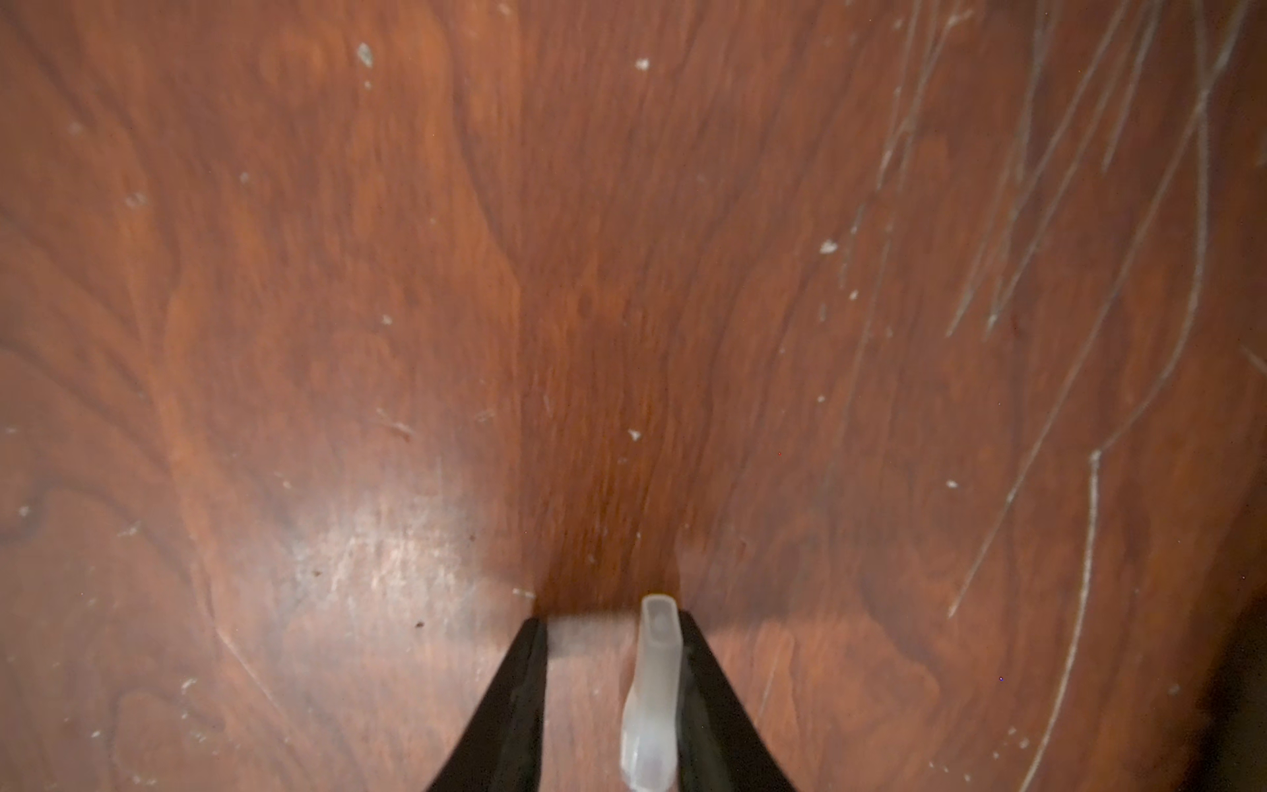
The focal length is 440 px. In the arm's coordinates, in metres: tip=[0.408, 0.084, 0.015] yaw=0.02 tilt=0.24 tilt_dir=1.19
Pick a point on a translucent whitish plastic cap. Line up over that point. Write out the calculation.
Translucent whitish plastic cap: at (649, 724)
Going straight down, the gripper lands at: (613, 632)
Offset right in the image: about 0.007 m
Offset up in the image: about -0.017 m
Image right, in the arm's axes = (cos(yaw), sin(yaw)) = (cos(0.02), sin(0.02)) = (1.000, 0.020)
Image up, in the arm's axes = (-sin(yaw), cos(yaw)) = (-0.020, 1.000)
Move = offset right * image right + offset up * image up = 0.007 * (1.000, 0.020) + (-0.017) * (-0.020, 1.000) = (0.007, -0.017) m
New position = tip + move = (0.408, 0.084) + (0.007, -0.017) = (0.415, 0.067) m
Distance to move = sqrt(0.007^2 + (-0.017)^2) = 0.018 m
Lined up already (within 0.02 m)? 0.018 < 0.02, so yes
